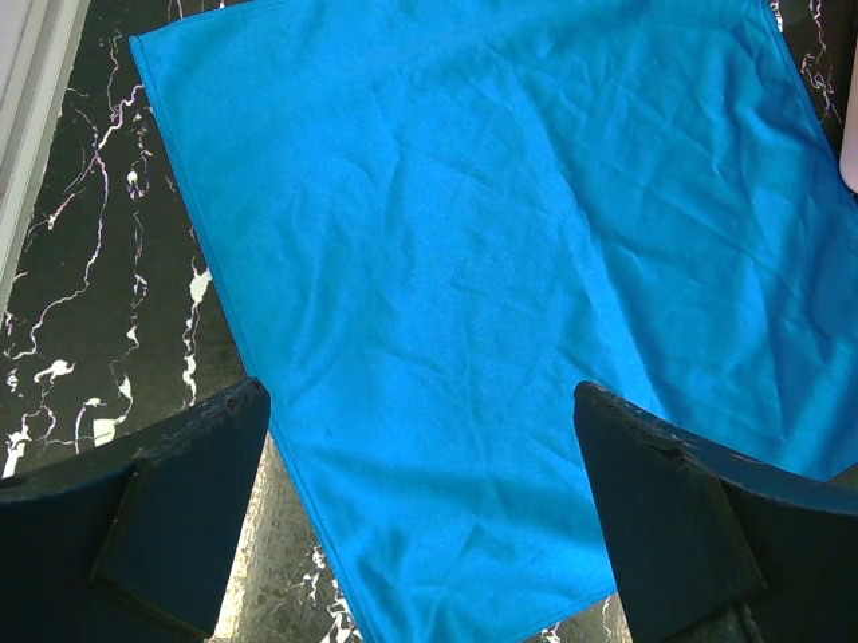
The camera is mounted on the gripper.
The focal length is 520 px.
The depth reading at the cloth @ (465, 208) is 373 millimeters.
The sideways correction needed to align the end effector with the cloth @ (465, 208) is 25 millimeters right.
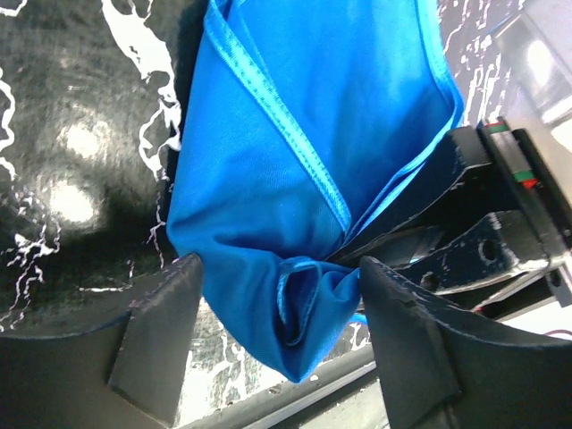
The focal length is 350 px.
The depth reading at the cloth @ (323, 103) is 195 millimeters.
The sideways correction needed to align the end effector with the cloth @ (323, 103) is 21 millimeters right.
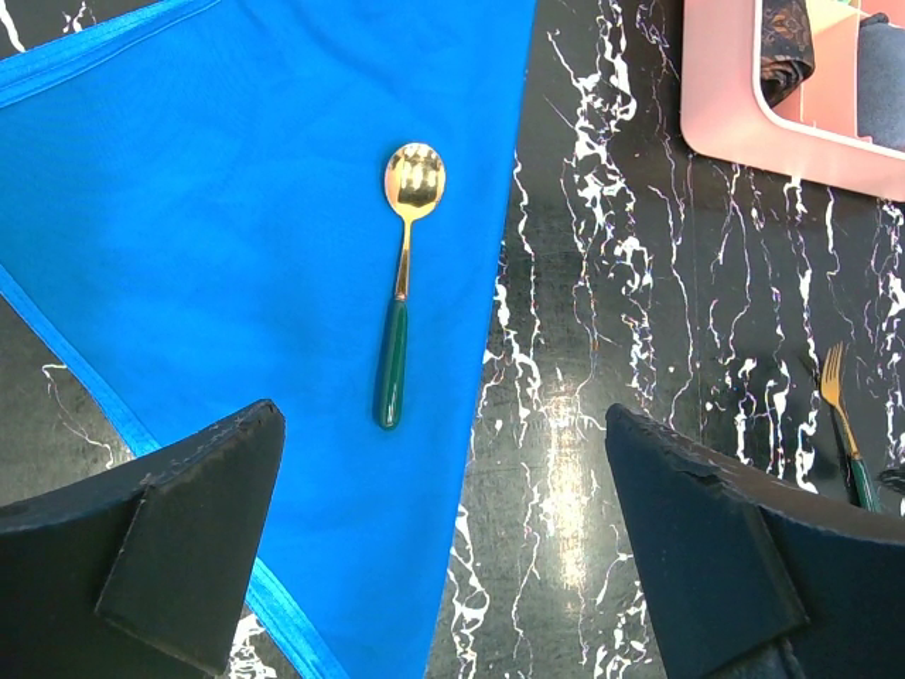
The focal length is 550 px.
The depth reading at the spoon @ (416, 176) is 348 millimeters.
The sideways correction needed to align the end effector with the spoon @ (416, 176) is 24 millimeters left.
